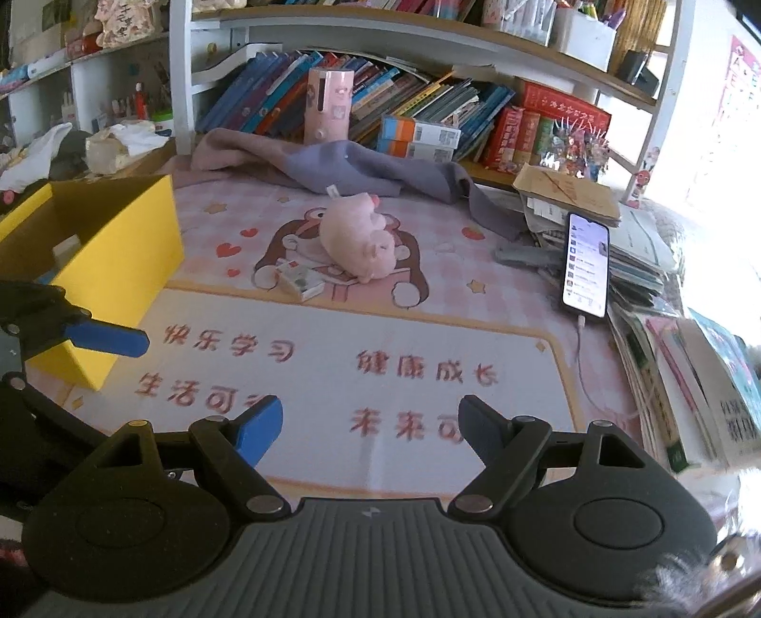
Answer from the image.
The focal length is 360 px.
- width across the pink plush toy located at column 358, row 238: 8.0 cm.
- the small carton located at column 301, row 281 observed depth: 37.4 cm.
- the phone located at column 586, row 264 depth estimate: 41.7 cm.
